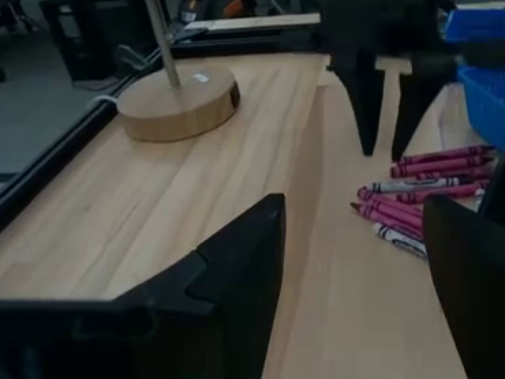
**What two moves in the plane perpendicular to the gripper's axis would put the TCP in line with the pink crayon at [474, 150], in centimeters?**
right by 13.1, down by 9.1

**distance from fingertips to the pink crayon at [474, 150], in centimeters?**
32.0

